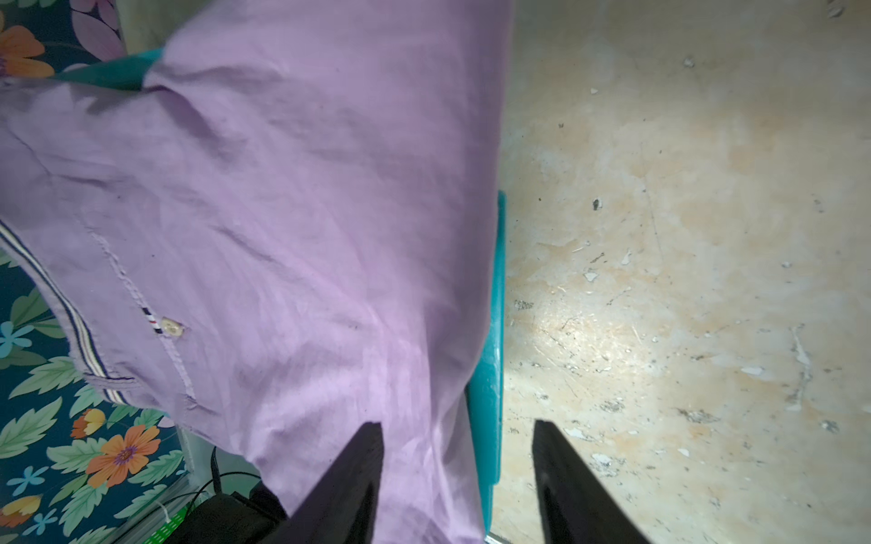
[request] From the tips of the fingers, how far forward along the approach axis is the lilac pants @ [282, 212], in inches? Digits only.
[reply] 2.0
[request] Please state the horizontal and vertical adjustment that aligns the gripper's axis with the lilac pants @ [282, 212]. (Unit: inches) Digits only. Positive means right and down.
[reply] [-2.5, -2.1]
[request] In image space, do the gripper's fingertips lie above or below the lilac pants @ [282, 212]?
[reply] below
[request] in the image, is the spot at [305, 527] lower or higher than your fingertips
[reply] lower
